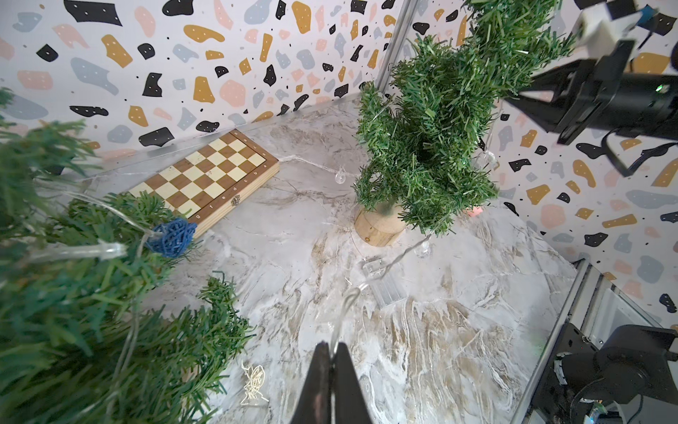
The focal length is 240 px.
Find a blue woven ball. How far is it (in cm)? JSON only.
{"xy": [170, 245], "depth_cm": 17.8}
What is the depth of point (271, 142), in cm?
54.8
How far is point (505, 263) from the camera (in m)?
0.525
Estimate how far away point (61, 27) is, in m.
0.311
